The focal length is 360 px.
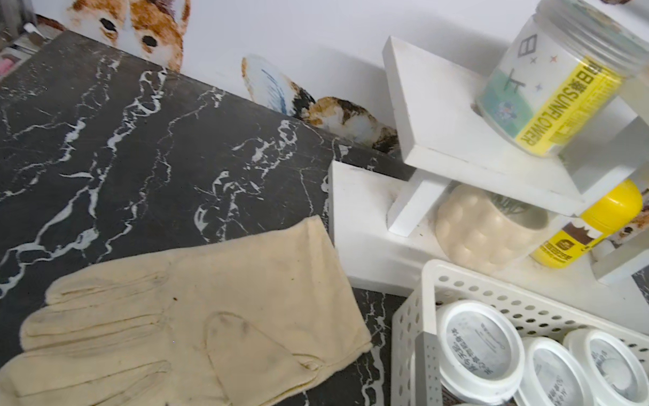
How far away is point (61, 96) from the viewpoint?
0.37 meters

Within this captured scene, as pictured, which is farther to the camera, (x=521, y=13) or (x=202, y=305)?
(x=521, y=13)

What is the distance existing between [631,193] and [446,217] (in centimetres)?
20.6

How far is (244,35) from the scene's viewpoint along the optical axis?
0.45m

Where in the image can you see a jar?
(556, 77)

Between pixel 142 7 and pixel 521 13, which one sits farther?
pixel 142 7

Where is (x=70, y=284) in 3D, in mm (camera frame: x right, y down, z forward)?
(-171, 52, 249)

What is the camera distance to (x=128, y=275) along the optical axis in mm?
267

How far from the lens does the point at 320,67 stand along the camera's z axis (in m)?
0.46

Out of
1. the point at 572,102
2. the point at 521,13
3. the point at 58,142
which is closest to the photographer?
the point at 572,102

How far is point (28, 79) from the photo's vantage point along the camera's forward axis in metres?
0.38

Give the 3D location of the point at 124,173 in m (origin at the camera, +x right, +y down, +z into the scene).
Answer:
(-0.179, -0.024, 0.336)

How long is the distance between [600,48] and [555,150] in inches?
2.96

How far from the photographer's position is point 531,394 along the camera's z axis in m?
0.24

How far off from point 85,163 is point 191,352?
191mm

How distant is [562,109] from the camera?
0.828 ft

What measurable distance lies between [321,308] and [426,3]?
1.079ft

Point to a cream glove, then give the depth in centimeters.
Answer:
[195, 334], 25.3 centimeters

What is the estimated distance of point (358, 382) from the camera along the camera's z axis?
27.9 cm
